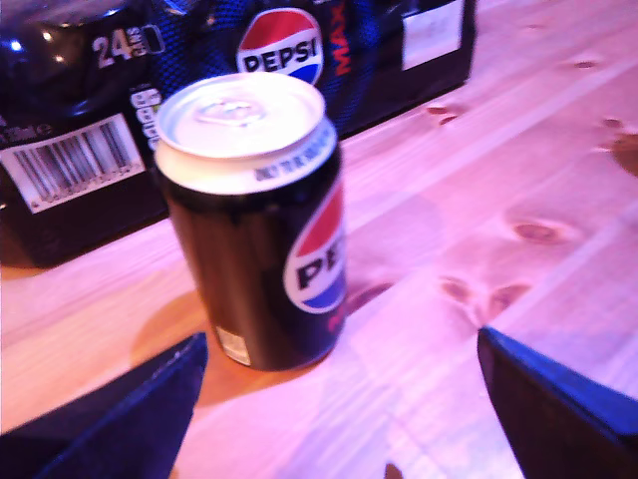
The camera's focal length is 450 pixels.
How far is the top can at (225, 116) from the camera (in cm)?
13.9
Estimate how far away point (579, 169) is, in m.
0.30
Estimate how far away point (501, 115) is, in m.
0.36
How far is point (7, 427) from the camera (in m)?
0.19
